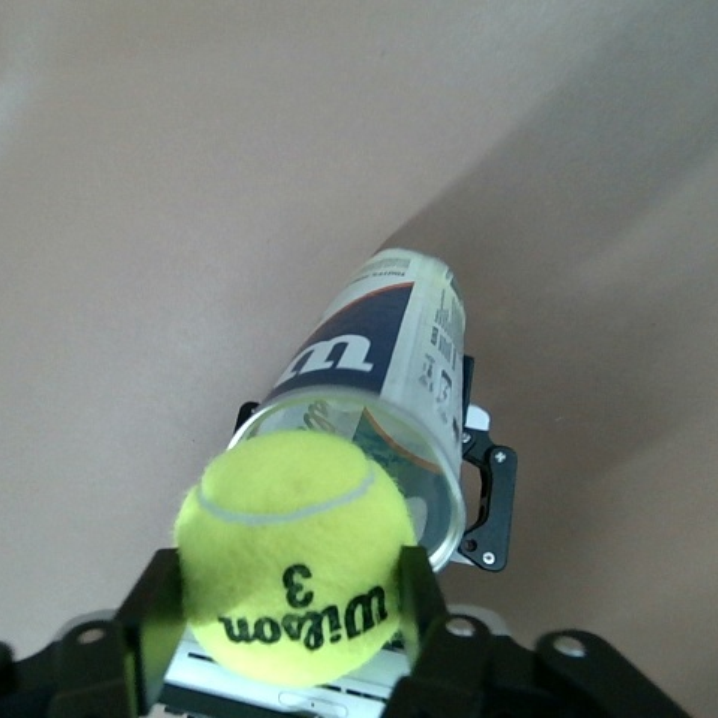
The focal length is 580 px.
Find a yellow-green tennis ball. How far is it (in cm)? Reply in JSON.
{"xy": [293, 527], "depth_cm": 13.7}
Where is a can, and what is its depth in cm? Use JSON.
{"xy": [374, 377], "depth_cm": 18.1}
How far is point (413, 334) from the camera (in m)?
0.216
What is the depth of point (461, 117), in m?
0.312
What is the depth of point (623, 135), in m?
0.301
